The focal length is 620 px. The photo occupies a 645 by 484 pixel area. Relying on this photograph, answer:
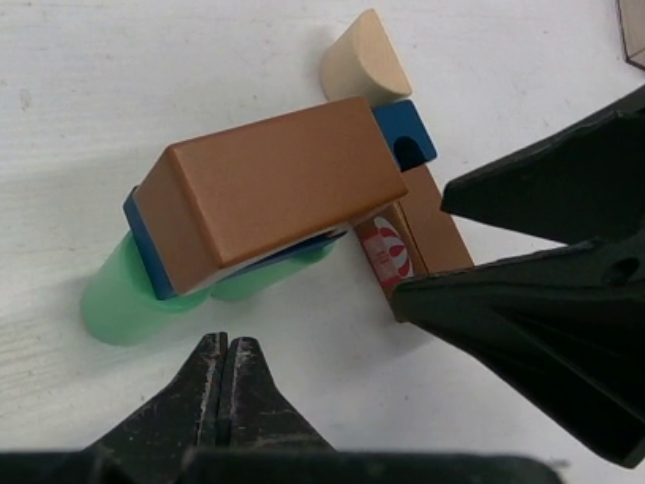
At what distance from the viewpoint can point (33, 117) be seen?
22.4 centimetres

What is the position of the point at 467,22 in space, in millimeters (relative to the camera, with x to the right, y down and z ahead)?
(82, -126, 376)

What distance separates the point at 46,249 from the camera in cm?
21.2

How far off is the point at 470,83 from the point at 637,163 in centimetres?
18.3

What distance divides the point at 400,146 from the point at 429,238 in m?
0.044

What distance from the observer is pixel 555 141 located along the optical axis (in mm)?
198

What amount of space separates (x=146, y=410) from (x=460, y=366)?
0.740 ft

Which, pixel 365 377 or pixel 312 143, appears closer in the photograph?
pixel 312 143

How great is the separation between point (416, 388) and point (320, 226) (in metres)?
0.155

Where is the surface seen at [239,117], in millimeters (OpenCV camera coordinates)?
(-37, -54, 273)

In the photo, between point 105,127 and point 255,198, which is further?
point 105,127

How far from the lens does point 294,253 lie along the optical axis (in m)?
0.176

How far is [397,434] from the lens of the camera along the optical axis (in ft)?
0.875

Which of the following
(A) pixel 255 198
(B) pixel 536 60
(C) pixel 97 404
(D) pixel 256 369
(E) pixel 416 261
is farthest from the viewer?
(B) pixel 536 60

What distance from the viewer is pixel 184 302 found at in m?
0.170

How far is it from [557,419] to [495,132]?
8.30 inches

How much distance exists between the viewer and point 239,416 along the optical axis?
3.59 inches

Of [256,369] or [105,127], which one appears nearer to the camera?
[256,369]

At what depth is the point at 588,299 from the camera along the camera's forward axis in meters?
0.146

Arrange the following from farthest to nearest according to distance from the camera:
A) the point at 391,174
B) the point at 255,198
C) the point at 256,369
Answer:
the point at 391,174 > the point at 255,198 > the point at 256,369

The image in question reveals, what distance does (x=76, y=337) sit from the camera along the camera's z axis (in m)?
0.209

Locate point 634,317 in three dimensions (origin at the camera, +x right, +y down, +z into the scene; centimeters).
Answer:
(7.2, 1.8, 15.1)

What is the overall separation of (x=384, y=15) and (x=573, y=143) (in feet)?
0.584
